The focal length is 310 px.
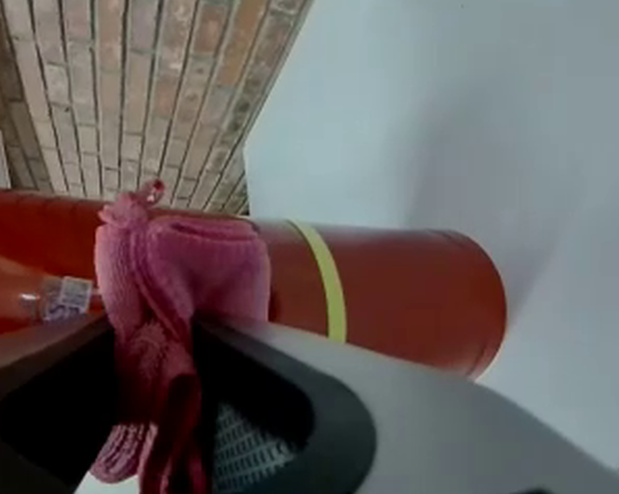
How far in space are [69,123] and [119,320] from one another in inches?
28.58

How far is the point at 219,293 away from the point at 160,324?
0.90 inches

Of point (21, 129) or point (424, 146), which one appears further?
point (21, 129)

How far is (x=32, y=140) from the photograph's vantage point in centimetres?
55.0

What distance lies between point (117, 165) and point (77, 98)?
10.34 inches

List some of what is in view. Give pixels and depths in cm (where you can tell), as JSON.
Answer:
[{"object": "cylinder", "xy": [395, 287], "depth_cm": 18.7}, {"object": "narrow yellow band", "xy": [335, 302]}]

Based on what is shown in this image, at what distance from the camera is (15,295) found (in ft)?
0.295

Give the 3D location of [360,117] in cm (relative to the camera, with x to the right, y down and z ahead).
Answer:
(6.9, -15.0, 38.0)

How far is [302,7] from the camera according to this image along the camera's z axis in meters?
0.452

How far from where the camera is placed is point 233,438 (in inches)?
3.66

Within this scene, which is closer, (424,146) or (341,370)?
(341,370)

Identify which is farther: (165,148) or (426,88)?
(165,148)

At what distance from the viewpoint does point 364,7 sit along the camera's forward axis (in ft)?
1.144

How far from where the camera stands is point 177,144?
70.4 centimetres

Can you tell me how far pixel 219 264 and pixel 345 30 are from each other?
414mm

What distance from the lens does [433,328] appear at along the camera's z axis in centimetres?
18.9

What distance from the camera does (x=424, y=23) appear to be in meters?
0.281

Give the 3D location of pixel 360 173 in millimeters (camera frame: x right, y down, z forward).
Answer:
(62, -83, 386)
